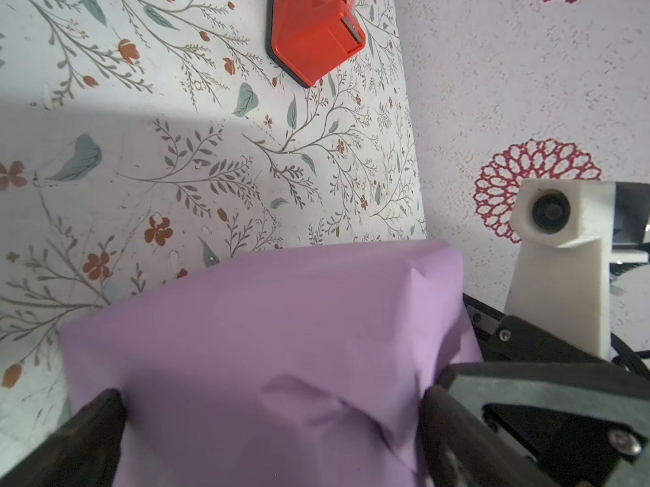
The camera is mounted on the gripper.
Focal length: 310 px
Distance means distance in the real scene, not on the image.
> Report the point-to-point distance between the point at (464, 53) and the point at (396, 445). Reply in plain English.
The straight-line distance between the point at (464, 53) and the point at (396, 445) is 66.4 centimeters.
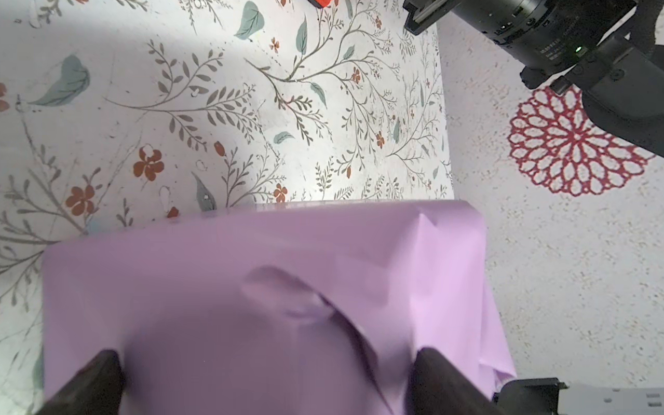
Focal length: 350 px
> Report the point-to-point distance between the point at (212, 148) and the point at (28, 207). Reply in plain English.
The straight-line distance between the point at (212, 148) and the point at (28, 207) is 9.2 centimeters.
